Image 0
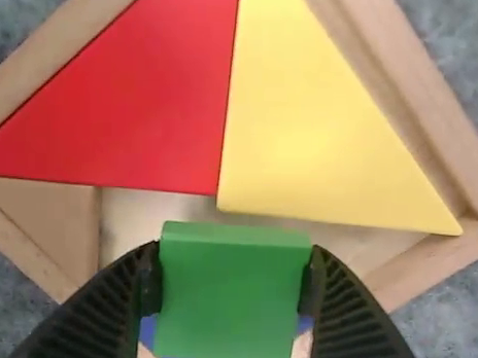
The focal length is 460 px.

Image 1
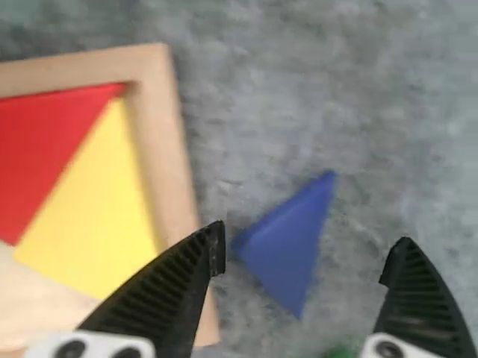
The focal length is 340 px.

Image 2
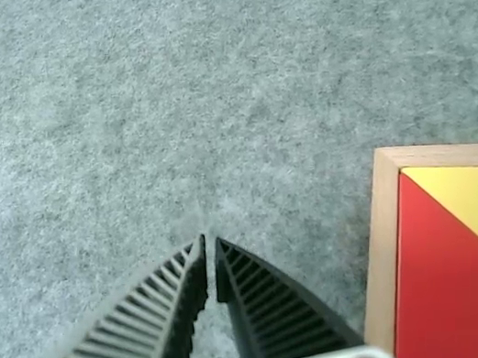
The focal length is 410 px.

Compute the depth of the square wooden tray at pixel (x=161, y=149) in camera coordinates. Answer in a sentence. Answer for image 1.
The z-distance from the camera to the square wooden tray at pixel (x=161, y=149) is 4.4in.
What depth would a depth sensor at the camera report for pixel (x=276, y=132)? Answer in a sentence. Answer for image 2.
Pixel (x=276, y=132) sits 7.1in from the camera.
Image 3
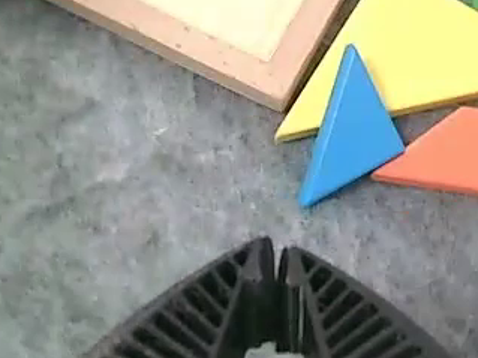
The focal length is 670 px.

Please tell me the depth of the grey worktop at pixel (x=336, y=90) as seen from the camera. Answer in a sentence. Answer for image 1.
The distance from the camera to the grey worktop at pixel (x=336, y=90) comes out to 4.7in.
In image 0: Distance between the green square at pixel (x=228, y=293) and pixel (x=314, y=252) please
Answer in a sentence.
distance from the green square at pixel (x=228, y=293) to pixel (x=314, y=252) is roughly 0.9in
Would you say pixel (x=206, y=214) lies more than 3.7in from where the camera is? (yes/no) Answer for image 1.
Yes
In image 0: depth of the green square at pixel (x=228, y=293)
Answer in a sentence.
From the lens, the green square at pixel (x=228, y=293) is about 4.5in away.
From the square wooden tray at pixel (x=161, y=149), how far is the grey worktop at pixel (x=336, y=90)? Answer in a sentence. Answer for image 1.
In the real scene, the square wooden tray at pixel (x=161, y=149) and the grey worktop at pixel (x=336, y=90) are separated by 2.5in, point to point.
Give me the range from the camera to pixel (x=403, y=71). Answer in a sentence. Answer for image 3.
The estimated depth of pixel (x=403, y=71) from the camera is 7.9in.
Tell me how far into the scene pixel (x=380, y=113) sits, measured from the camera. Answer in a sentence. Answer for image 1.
The distance from the camera to pixel (x=380, y=113) is 4.9in.
